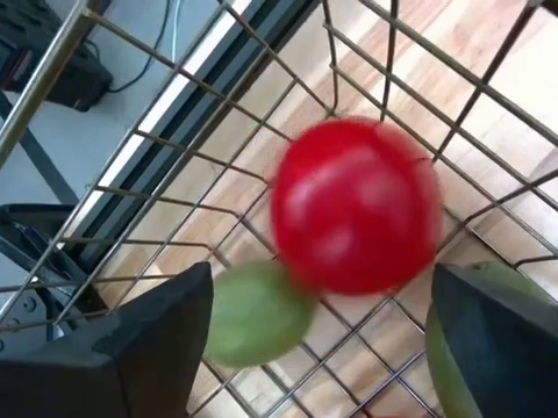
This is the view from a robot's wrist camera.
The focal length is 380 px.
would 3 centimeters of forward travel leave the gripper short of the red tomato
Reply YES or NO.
NO
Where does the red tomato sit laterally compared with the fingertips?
1.0 centimeters to the right
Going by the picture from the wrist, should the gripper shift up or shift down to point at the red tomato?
up
